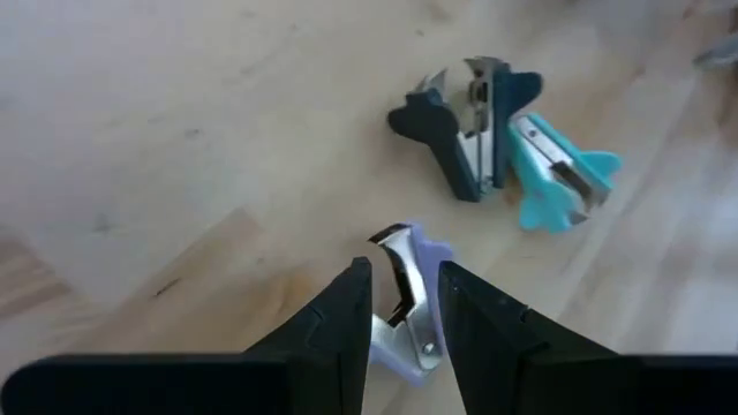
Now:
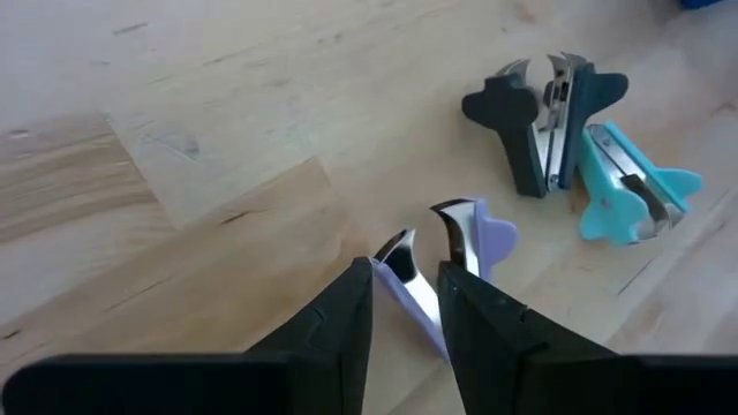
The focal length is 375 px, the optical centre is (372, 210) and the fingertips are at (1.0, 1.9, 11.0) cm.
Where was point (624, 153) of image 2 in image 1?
[550, 142]
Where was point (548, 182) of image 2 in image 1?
[481, 186]
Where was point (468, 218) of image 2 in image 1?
[408, 244]
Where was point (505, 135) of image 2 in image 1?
[435, 147]
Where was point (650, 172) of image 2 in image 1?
[576, 156]
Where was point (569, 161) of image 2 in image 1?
[499, 160]
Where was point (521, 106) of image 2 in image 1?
[443, 121]
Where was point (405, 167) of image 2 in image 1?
[339, 195]
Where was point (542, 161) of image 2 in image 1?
[473, 167]
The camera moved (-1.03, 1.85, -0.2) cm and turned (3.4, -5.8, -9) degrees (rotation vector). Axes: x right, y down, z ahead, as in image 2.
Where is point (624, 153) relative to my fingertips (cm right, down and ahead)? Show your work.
Match in image 1: (550, 142)
Lens distortion: small
With the camera's turn undone = (550, 142) rotated by (-3.4, 5.8, 9) degrees = (605, 195)
Shift in y = 195 - 153 = 42 px
Pixels from centre = 195 - 210 = -15 px
Depth = (focal length * move down - pixels from centre * move ahead) / shift = (375 * 1.85 - (-15) * (-0.2)) / 42 = (693.75 - 3) / 42 = 690.75 / 42 = 16.4 cm
Right of the camera = (x - centre x) * depth / focal length = (624 - 372) * 16.4 / 375 = 11.0 cm
Down from the camera = (y - centre y) * depth / focal length = (153 - 210) * 16.4 / 375 = -2.5 cm
From the fingertips = (right, down, depth) - fingertips = (11.0, -2.5, 16.4) - (1.0, 1.9, 11.0) = (10.0, -4.4, 5.4) cm
Between the fingers? no
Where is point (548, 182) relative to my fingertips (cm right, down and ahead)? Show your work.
Match in image 1: (481, 186)
Lens distortion: small
With the camera's turn undone = (481, 186) rotated by (-3.4, 5.8, 9) degrees = (524, 229)
Shift in y = 229 - 182 = 47 px
Pixels from centre = 229 - 210 = 19 px
Depth = (focal length * move down - pixels from centre * move ahead) / shift = (375 * 1.85 - 19 * (-0.2)) / 47 = (693.75 - (-3.8)) / 47 = 697.55 / 47 = 14.8 cm
Right of the camera = (x - centre x) * depth / focal length = (548 - 372) * 14.8 / 375 = 6.9 cm
Down from the camera = (y - centre y) * depth / focal length = (182 - 210) * 14.8 / 375 = -1.1 cm
From the fingertips = (right, down, depth) - fingertips = (6.9, -1.1, 14.8) - (1.0, 1.9, 11.0) = (5.9, -3.0, 3.8) cm
Between the fingers? no
